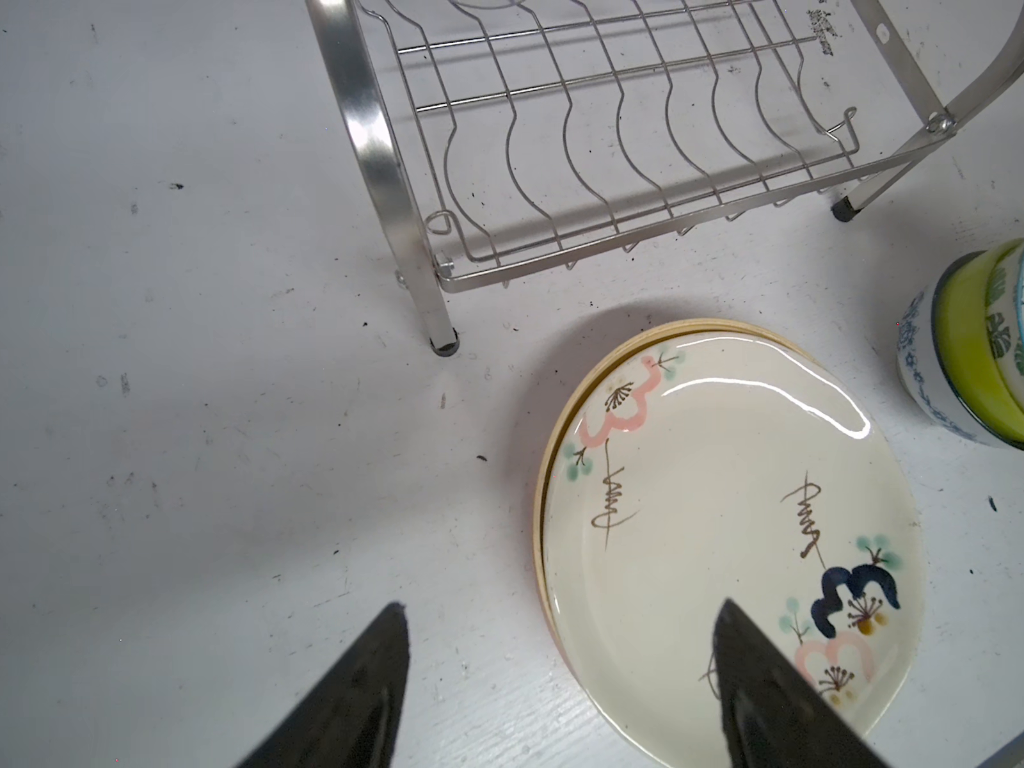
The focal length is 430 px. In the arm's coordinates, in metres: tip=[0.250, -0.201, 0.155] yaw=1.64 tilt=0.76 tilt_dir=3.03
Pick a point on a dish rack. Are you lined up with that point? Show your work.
Dish rack: at (559, 129)
Going straight down, the gripper lands at: (508, 553)
Offset right in the picture ≈ 0.028 m
Offset up in the picture ≈ 0.257 m
Picture right, in the arm's axes = (cos(yaw), sin(yaw)) = (cos(1.64), sin(1.64)) = (-0.069, 0.998)
Picture up, in the arm's axes = (-sin(yaw), cos(yaw)) = (-0.998, -0.069)
Move = offset right * picture right + offset up * picture up = 0.028 * (-0.069, 0.998) + 0.257 * (-0.998, -0.069) = (-0.258, 0.010) m
Target = tip + move = (0.250, -0.201) + (-0.258, 0.010) = (-0.008, -0.191) m
Length of the move = sqrt((-0.258)^2 + 0.010^2) = 0.258 m
Lined up (within 0.02 m)? 0.258 >= 0.02, so no
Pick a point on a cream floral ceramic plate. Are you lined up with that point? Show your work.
Cream floral ceramic plate: at (721, 478)
Going straight down, the gripper lands at: (508, 553)
Offset right in the picture ≈ 0.113 m
Offset up in the picture ≈ 0.035 m
Picture right, in the arm's axes = (cos(yaw), sin(yaw)) = (cos(1.64), sin(1.64)) = (-0.069, 0.998)
Picture up, in the arm's axes = (-sin(yaw), cos(yaw)) = (-0.998, -0.069)
Move = offset right * picture right + offset up * picture up = 0.113 * (-0.069, 0.998) + 0.035 * (-0.998, -0.069) = (-0.043, 0.110) m
Target = tip + move = (0.250, -0.201) + (-0.043, 0.110) = (0.207, -0.091) m
Length of the move = sqrt((-0.043)^2 + 0.110^2) = 0.118 m
Lined up (within 0.02 m)? 0.118 >= 0.02, so no
